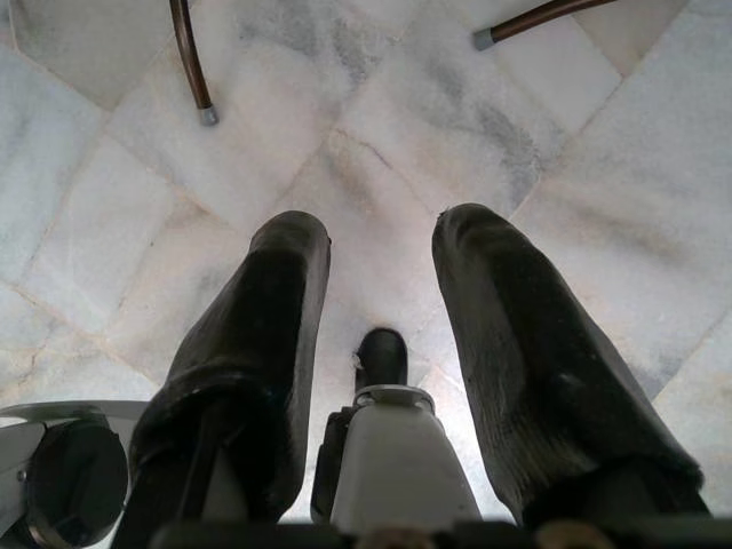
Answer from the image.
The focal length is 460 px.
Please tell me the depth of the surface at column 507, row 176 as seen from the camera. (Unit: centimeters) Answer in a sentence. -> The estimated depth of the surface at column 507, row 176 from the camera is 65.7 centimeters.
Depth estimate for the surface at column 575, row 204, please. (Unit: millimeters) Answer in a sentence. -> In camera coordinates, the surface at column 575, row 204 has a depth of 656 millimeters.
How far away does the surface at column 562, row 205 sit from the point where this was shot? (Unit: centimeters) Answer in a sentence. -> The surface at column 562, row 205 is at a depth of 65.6 centimeters.
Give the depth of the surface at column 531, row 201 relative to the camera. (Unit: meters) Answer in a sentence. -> The surface at column 531, row 201 appears at a camera distance of 0.656 meters.
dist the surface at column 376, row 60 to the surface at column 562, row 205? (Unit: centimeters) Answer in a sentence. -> Measured point to point, the surface at column 376, row 60 and the surface at column 562, row 205 are 33.9 centimeters apart.
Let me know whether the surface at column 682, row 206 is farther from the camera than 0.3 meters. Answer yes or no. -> Yes
